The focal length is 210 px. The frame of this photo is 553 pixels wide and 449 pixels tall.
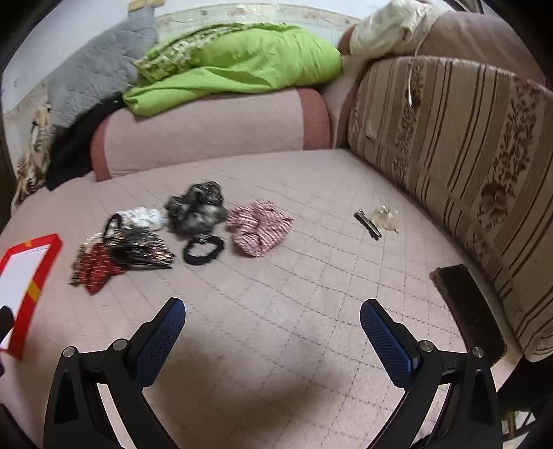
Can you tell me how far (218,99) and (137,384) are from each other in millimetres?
648

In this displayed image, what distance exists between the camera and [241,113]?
0.521 meters

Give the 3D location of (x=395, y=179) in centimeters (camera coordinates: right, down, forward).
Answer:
(29.2, -14.0, 43.0)

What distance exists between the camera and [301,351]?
171mm

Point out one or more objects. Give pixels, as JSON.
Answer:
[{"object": "dark phone", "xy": [470, 311]}, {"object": "striped cushion", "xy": [459, 155]}]

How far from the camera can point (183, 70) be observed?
17.79 inches

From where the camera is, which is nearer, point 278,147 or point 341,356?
point 341,356

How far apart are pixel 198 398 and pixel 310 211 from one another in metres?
0.301

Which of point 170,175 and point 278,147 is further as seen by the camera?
point 278,147

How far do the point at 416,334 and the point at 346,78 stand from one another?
70.5cm

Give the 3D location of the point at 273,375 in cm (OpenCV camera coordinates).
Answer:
(0.0, 11.8, 15.5)

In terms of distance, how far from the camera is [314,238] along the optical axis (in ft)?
0.953

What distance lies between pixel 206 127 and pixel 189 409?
610 millimetres

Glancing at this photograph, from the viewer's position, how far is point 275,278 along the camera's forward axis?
239 millimetres

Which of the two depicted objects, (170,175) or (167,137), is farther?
(167,137)

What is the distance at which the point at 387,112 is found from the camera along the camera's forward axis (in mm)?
391

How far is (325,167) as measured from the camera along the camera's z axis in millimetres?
482

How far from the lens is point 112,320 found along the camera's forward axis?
7.19 inches
